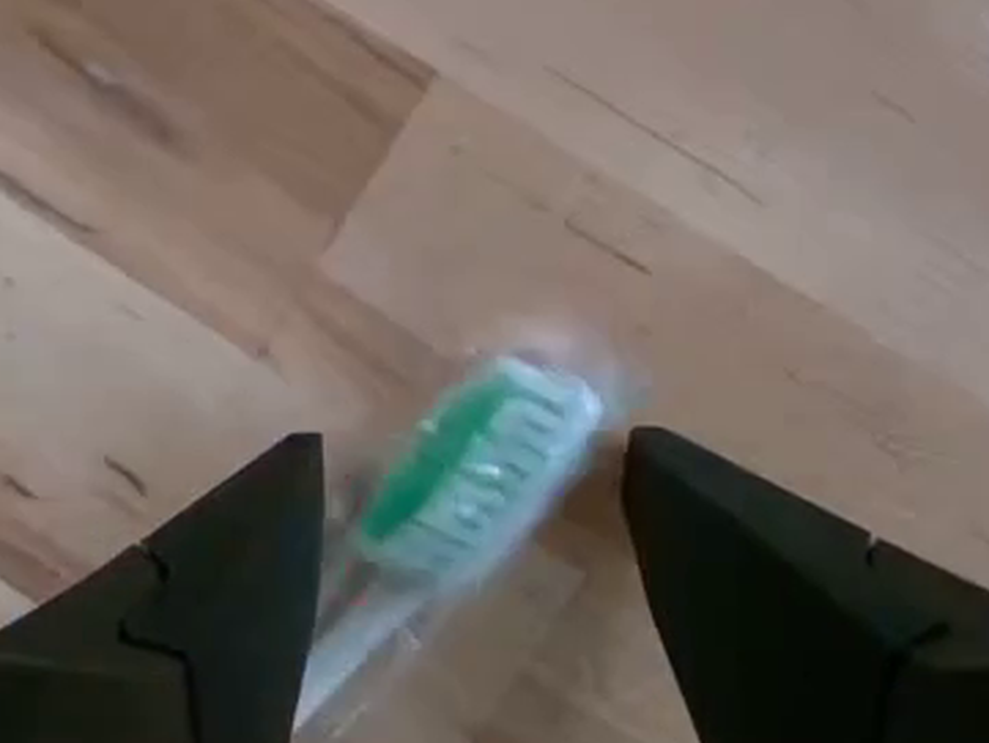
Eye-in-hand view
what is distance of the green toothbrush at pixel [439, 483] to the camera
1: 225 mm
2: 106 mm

2: 106 mm

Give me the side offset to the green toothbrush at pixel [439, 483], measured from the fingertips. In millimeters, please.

left 6 mm

